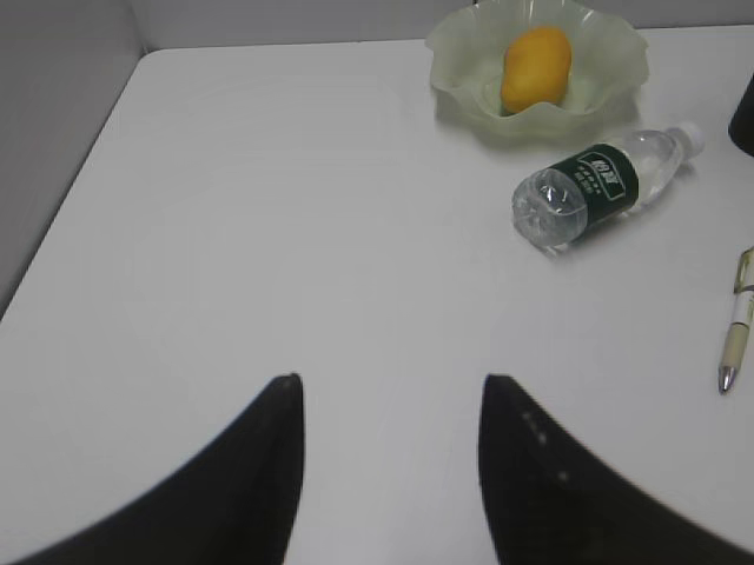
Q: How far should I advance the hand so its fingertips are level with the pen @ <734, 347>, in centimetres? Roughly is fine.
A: It's 23 centimetres.
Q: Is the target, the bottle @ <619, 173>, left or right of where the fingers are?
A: Hmm, right.
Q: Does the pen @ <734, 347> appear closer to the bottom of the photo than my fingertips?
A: No.
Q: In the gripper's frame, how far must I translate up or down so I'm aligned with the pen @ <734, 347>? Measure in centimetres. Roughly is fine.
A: Move 11 centimetres down.
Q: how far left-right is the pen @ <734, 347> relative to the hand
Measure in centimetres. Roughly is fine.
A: 23 centimetres to the right, roughly.
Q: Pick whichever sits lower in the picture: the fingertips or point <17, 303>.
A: In the picture, the fingertips appear lower than point <17, 303>.
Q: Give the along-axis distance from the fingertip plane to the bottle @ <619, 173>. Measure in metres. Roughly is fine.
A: About 0.33 metres.
